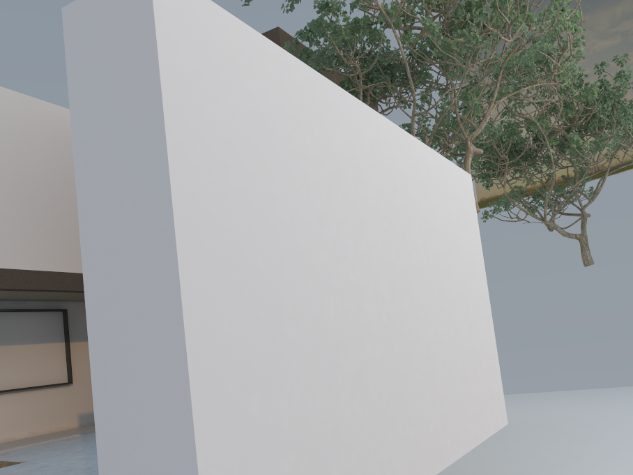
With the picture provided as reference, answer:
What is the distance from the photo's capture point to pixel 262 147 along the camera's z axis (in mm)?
2769

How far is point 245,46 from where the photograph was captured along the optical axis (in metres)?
2.81

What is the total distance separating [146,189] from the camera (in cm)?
224

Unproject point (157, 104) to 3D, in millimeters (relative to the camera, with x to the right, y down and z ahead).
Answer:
(-568, -472, 2251)

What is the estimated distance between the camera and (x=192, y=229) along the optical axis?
7.34ft

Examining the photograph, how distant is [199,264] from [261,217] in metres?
0.49

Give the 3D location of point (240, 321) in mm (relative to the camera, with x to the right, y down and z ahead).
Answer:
(-294, 328, 2375)

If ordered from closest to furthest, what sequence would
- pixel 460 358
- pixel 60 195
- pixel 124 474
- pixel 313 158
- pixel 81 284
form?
pixel 124 474
pixel 313 158
pixel 460 358
pixel 81 284
pixel 60 195

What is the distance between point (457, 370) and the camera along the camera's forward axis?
455 cm

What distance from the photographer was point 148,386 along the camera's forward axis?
2.15 metres

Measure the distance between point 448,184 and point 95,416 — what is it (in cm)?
371

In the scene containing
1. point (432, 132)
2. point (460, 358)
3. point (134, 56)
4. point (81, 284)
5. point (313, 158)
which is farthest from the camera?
point (81, 284)

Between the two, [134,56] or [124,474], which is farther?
[134,56]

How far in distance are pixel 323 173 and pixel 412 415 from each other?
1564mm

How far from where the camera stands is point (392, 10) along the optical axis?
6.99 m

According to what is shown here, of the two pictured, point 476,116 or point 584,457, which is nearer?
point 584,457

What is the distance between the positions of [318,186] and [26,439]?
8.30 metres

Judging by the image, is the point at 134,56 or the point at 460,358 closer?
the point at 134,56

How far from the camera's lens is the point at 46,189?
10.9 m

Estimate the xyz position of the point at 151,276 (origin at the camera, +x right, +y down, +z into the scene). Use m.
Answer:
(-0.59, 0.14, 2.19)

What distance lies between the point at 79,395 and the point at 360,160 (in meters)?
8.70

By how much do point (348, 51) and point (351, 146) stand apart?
16.0 ft

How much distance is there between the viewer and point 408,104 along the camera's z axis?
31.2 feet
